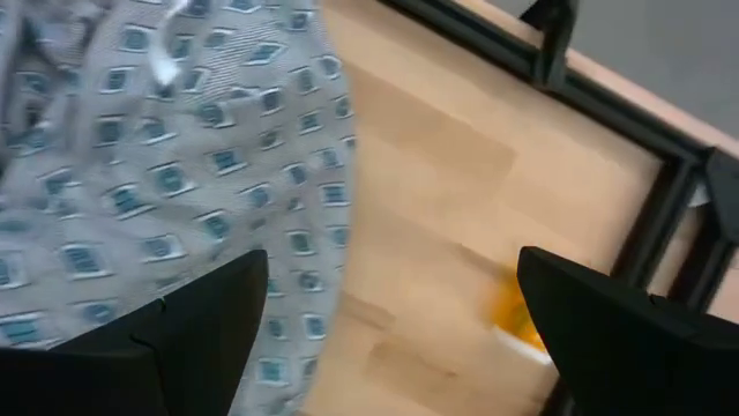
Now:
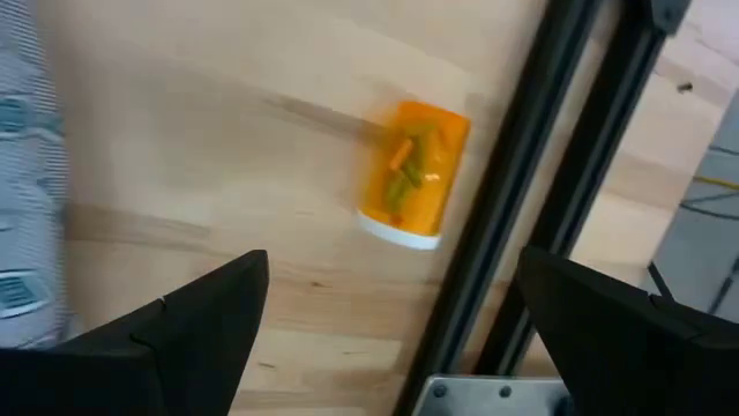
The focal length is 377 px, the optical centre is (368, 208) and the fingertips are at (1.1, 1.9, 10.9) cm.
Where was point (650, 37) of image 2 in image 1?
[725, 245]
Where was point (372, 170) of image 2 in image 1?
[503, 300]
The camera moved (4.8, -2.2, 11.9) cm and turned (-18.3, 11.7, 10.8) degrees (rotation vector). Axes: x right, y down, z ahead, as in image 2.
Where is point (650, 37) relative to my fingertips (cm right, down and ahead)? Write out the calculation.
Match in image 1: (725, 245)
Lens distortion: small
Without the rotation = (725, 245) rotated by (18.3, -11.7, -10.8) degrees = (603, 72)
Shift in x = 603 - 650 = -47 px
Pixels from centre = 603 - 368 = 235 px
Depth = (focal length * move right - pixels from centre * move ahead) / shift = (377 * 4.8 - 235 * 11.9) / (-47) = (1809.6 - 2796.5) / (-47) = -986.9 / (-47) = 21.0 cm
Right of the camera ≈ 15.9 cm
Down from the camera ≈ -9.7 cm
Offset = (right, down, depth) - fingertips = (15.9, -9.7, 21.0) - (1.1, 1.9, 10.9) = (14.8, -11.6, 10.1) cm
Is that point where the fingertips would close? no
